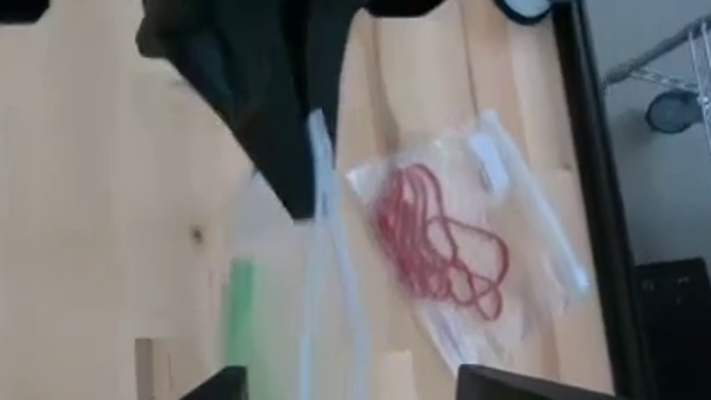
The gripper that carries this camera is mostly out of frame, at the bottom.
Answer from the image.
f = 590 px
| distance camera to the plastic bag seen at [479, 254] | 41.7 centimetres |
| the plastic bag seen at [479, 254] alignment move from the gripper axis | 11.9 centimetres to the right, then 6.8 centimetres down |
